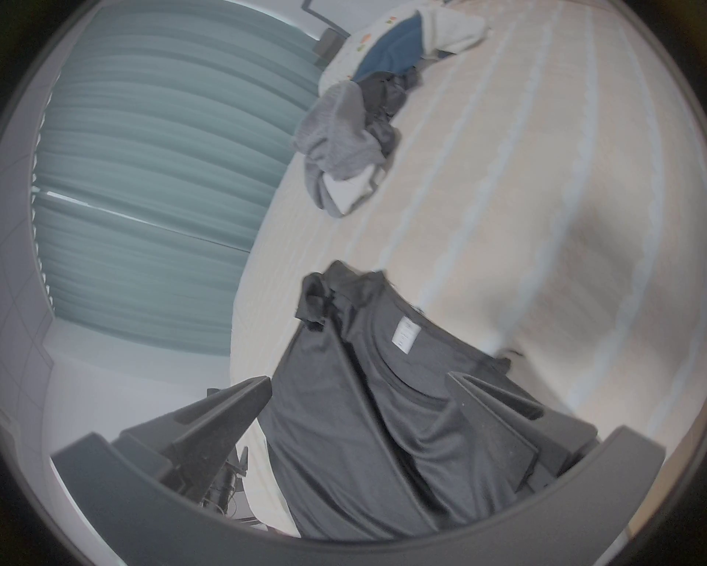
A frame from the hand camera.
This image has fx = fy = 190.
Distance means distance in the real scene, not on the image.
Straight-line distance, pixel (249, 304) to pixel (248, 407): 90.2 cm.
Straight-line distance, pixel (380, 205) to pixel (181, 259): 180.6 cm.
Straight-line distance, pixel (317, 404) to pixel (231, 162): 151.0 cm.
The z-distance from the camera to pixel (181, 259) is 127.4 cm.
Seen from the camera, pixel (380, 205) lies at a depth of 26.4 cm.
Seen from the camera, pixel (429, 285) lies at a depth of 18.2 cm.
